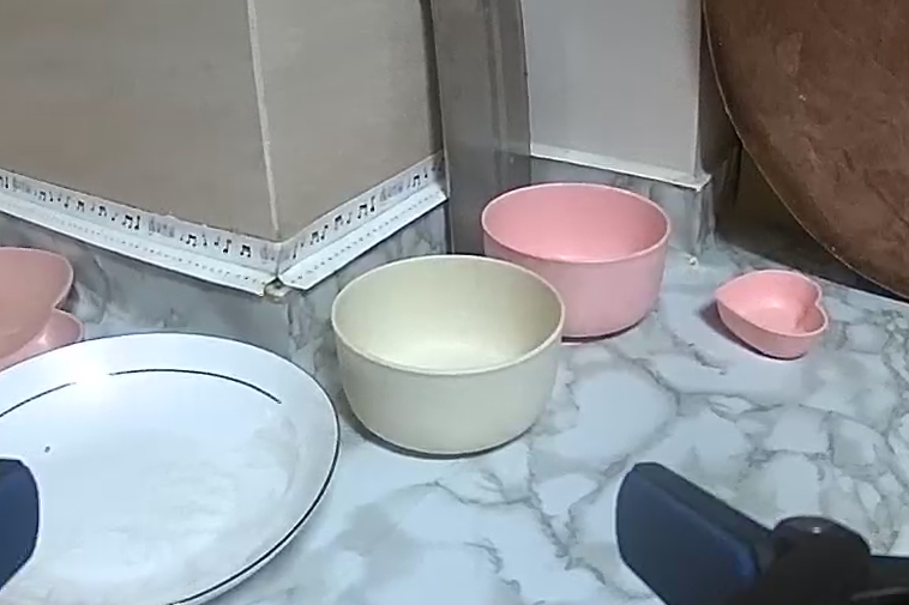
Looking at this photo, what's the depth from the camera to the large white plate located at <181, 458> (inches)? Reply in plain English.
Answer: The large white plate located at <181, 458> is at a depth of 16.6 in.
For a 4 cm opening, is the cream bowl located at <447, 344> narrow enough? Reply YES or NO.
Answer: NO.
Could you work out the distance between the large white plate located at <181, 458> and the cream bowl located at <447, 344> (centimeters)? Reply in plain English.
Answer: distance from the large white plate located at <181, 458> to the cream bowl located at <447, 344> is roughly 15.6 cm
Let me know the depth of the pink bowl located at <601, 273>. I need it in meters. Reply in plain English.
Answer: The distance between the lens and the pink bowl located at <601, 273> is 0.465 m.
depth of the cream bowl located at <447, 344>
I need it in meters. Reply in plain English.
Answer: The camera sees the cream bowl located at <447, 344> at a depth of 0.482 m.
